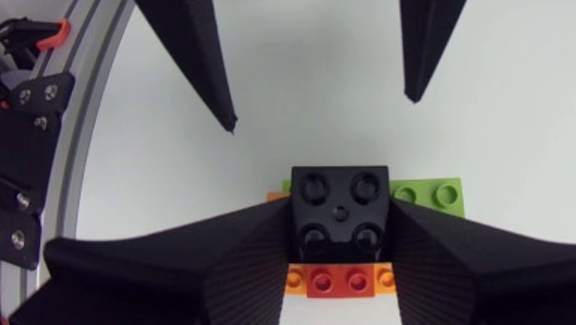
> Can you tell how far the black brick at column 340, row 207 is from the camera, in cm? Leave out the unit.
10.7
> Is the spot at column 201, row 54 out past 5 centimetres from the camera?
yes
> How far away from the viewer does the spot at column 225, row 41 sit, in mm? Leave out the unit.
278
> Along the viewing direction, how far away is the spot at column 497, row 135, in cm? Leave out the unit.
21.4
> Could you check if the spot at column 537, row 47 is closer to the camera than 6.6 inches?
no
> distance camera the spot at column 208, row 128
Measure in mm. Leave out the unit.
249
